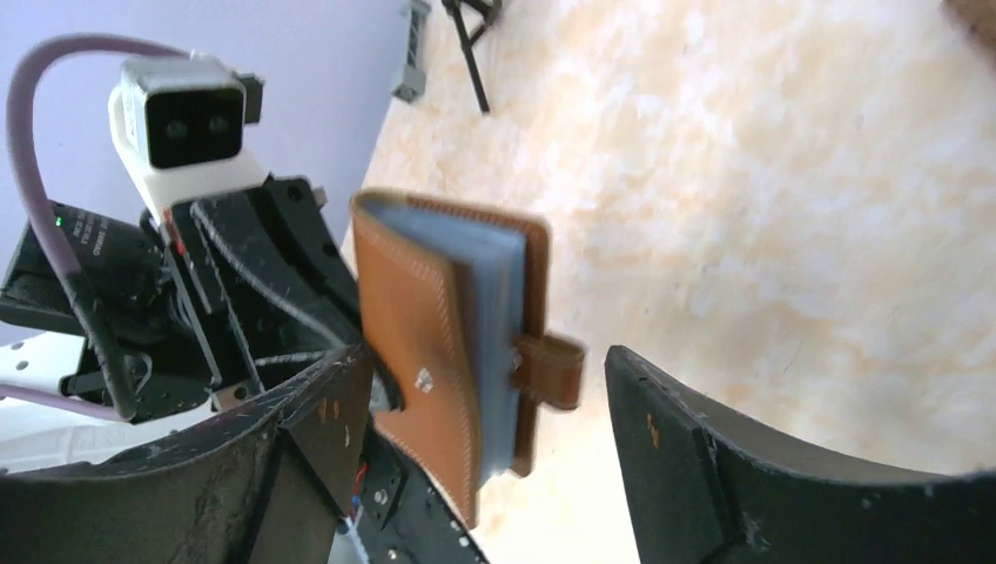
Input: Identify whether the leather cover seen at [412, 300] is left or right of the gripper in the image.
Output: left
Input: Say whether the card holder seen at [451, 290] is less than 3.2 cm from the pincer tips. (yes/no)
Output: yes
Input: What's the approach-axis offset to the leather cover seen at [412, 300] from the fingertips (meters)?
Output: 0.019 m
